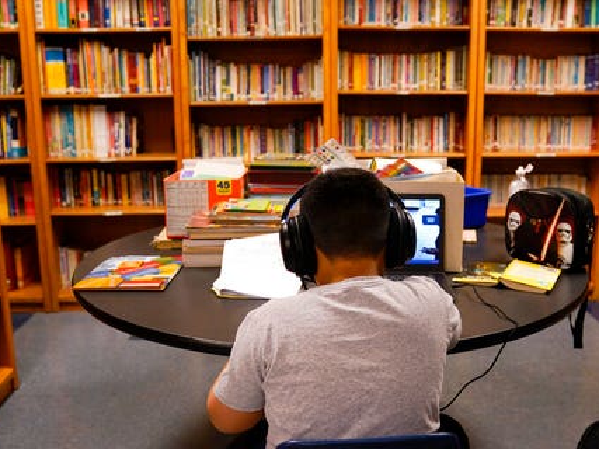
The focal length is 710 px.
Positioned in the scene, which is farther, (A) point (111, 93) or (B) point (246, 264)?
(A) point (111, 93)

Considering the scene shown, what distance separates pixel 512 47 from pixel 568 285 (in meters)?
2.54

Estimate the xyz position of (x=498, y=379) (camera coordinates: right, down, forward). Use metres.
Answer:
(0.87, 0.68, 3.04)

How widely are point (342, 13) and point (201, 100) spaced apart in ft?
2.98

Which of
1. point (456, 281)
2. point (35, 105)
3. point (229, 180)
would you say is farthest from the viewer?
point (35, 105)

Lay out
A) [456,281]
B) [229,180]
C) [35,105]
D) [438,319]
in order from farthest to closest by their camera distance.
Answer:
[35,105] > [229,180] > [456,281] > [438,319]

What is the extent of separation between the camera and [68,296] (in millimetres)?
4101

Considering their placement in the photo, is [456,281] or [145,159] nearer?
[456,281]

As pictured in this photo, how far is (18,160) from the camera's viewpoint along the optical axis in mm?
3929

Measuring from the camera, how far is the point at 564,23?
3884mm

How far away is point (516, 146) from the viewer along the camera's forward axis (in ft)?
13.4

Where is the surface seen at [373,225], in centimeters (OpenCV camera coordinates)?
(14, 0, 128)

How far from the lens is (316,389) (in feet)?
3.84

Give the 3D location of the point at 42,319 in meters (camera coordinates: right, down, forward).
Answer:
(-1.41, 0.52, 3.99)

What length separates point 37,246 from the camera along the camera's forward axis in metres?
4.25

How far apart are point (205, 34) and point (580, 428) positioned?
2.68 m

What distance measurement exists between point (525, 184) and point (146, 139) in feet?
7.24

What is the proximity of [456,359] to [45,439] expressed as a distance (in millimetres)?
1762

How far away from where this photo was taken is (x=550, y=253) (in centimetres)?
203

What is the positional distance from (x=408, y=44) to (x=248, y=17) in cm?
94

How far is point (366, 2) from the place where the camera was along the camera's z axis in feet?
12.6

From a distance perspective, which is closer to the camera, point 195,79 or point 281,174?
point 281,174

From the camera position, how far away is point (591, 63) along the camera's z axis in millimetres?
3946
